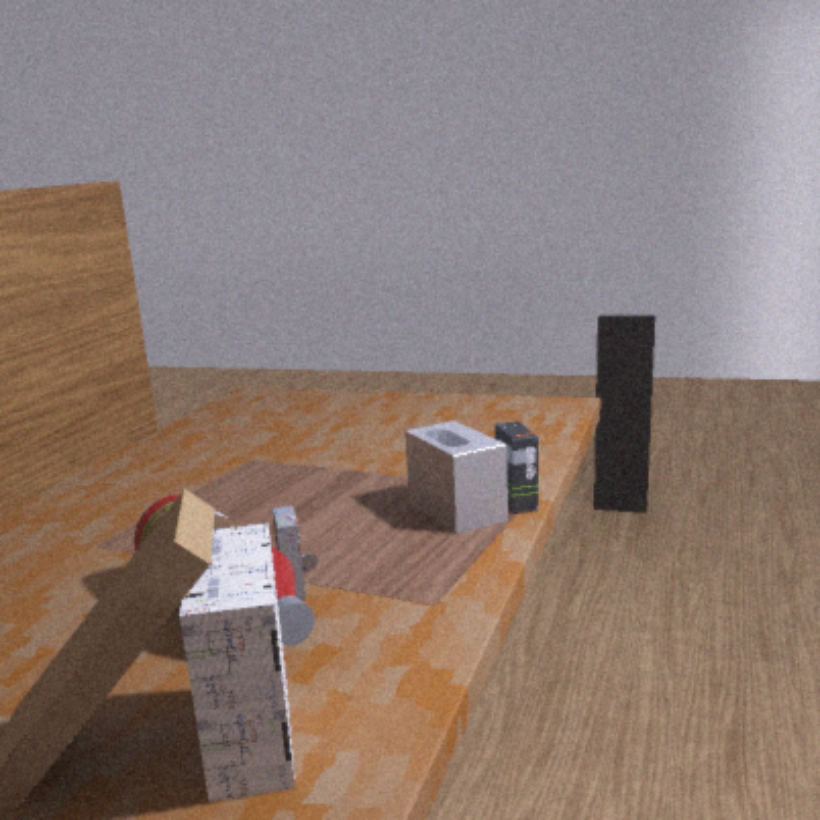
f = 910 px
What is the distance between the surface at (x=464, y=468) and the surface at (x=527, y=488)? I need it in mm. approximately 79 millimeters
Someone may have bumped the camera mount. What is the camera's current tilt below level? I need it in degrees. approximately 15°
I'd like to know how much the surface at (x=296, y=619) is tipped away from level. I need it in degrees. approximately 90°
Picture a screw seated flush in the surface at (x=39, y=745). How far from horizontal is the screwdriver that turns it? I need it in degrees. approximately 0°
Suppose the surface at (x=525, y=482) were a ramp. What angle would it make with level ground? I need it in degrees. approximately 90°
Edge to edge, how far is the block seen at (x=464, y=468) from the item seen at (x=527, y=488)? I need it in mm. approximately 13 millimeters
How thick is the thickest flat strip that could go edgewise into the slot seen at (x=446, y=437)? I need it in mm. approximately 24 millimeters
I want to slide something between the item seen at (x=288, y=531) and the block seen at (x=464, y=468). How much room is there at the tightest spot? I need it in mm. approximately 150 millimeters
